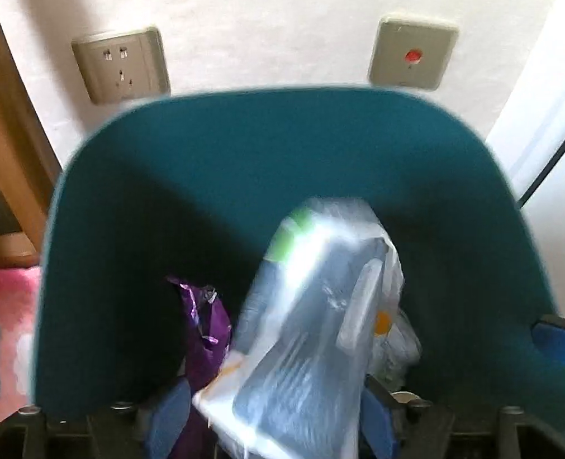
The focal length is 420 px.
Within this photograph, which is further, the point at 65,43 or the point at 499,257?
the point at 65,43

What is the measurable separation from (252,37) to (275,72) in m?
0.049

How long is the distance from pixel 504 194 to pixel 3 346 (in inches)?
19.22

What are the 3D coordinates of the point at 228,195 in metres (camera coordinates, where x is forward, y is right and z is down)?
(0.262, -0.034, -0.022)

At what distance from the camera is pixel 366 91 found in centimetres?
21.3

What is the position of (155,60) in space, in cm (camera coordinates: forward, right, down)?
(36.1, -11.8, -16.4)

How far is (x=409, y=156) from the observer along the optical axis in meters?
0.234

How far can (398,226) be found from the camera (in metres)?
0.273

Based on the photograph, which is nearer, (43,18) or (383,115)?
(383,115)

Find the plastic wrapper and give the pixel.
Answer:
(321,337)

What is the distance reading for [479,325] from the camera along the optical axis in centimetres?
20.3

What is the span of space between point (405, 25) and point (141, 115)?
0.283m

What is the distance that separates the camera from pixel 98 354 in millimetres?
175

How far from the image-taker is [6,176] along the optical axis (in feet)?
0.979

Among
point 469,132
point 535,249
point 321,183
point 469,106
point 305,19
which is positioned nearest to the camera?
point 535,249

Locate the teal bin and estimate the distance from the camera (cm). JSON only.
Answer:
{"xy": [98, 270], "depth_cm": 19.0}

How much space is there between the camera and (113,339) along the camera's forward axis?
0.194 meters

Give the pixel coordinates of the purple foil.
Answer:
(204,326)

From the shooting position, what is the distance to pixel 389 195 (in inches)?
10.24

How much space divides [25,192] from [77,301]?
0.691 feet
